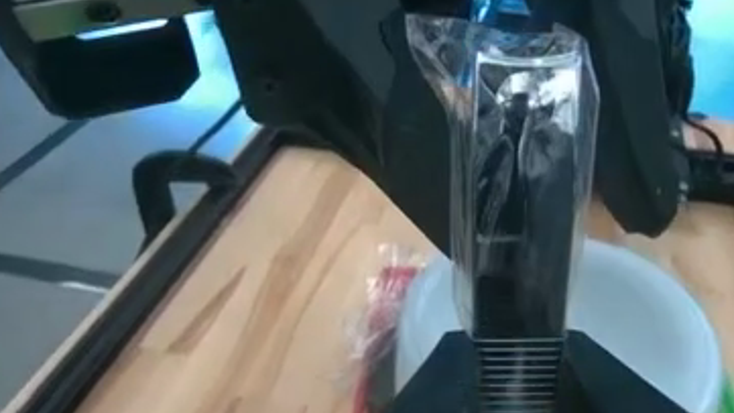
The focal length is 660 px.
Q1. Tell me which of the point at (129, 184) and the point at (82, 271) sits nearer to the lens.
A1. Of the point at (82, 271) and the point at (129, 184), the one nearer the lens is the point at (82, 271).

Q2. What distance separates the point at (682, 88) from the camera?
A2. The point at (682, 88) is at a depth of 24 in.

Q3. how far away is the point at (714, 226) from the camera in this shot
A3. From the viewpoint of this photo, the point at (714, 226) is 23 in away.

Q4. What's the distance to the point at (503, 379) from the camera position?
A4. The point at (503, 379) lies at roughly 4 in from the camera.

Q5. Give me the range from the camera to the point at (74, 145).
A5. The estimated depth of the point at (74, 145) from the camera is 100 in.

Q6. What's the range from the camera to the point at (318, 251)?
A6. From the viewpoint of this photo, the point at (318, 251) is 23 in away.

